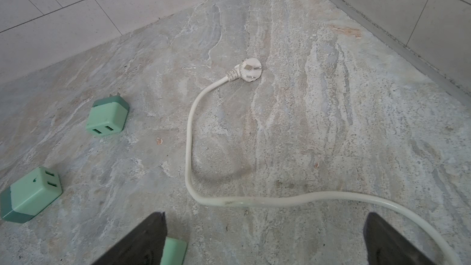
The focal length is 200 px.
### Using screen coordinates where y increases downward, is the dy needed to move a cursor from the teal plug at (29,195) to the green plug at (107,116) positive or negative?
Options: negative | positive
negative

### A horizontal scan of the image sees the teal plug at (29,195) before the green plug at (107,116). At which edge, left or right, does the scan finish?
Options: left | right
right

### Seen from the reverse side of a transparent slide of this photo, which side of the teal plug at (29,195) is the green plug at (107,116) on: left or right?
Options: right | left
left

